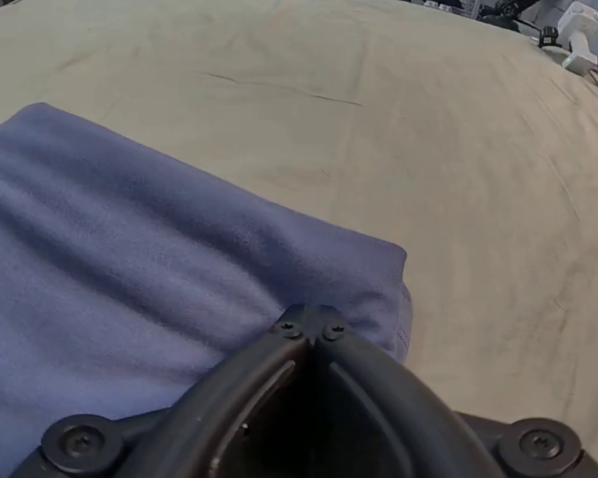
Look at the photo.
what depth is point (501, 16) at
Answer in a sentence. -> As far as I can tell, point (501, 16) is 175 centimeters from the camera.
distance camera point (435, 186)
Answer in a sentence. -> Point (435, 186) appears at a camera distance of 21 centimeters.
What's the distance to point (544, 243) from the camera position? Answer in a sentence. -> Looking through the camera, point (544, 243) is about 19 centimeters away.
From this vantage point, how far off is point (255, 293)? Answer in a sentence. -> Point (255, 293) lies at roughly 13 centimeters from the camera.
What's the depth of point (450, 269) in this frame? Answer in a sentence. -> Point (450, 269) sits 17 centimeters from the camera.
